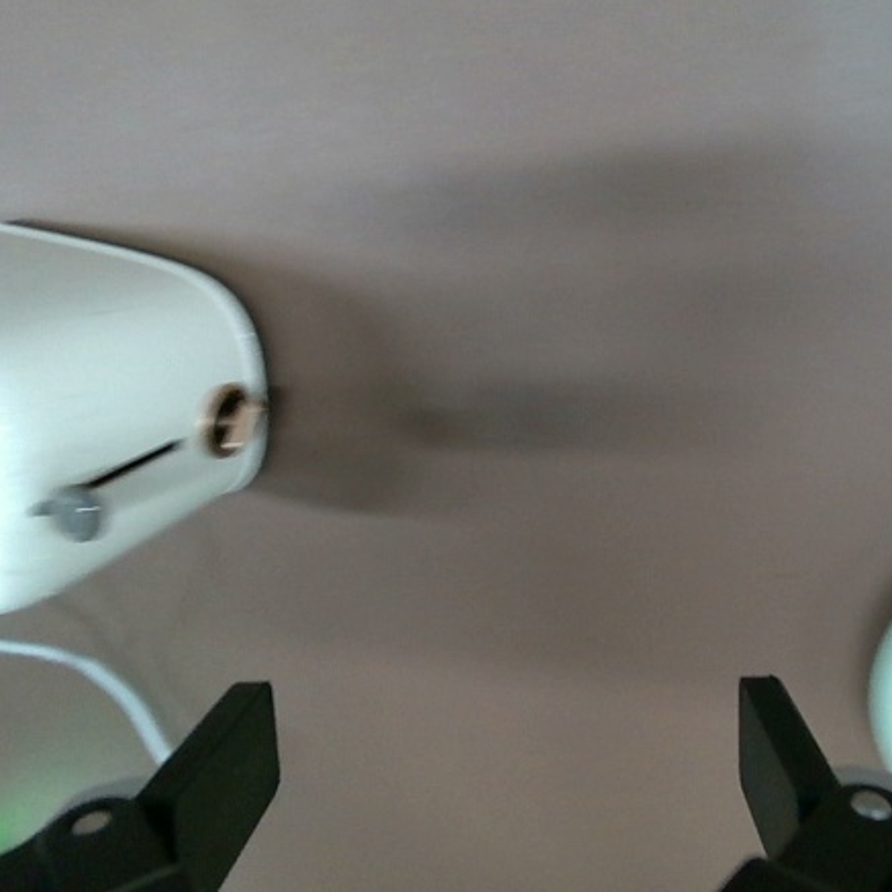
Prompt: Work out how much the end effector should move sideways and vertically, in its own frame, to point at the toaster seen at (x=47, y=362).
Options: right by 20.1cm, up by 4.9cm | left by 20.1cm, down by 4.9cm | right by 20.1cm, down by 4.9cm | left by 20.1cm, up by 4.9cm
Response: left by 20.1cm, up by 4.9cm

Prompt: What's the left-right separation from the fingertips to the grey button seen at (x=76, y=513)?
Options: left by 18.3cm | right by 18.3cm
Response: left by 18.3cm

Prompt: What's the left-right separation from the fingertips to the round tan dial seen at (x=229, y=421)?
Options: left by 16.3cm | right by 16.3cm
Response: left by 16.3cm

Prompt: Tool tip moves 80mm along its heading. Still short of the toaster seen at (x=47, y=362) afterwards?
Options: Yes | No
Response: Yes

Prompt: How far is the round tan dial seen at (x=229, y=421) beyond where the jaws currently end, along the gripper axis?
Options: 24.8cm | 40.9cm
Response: 24.8cm

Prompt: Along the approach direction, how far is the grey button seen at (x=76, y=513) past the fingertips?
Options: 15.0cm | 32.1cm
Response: 15.0cm

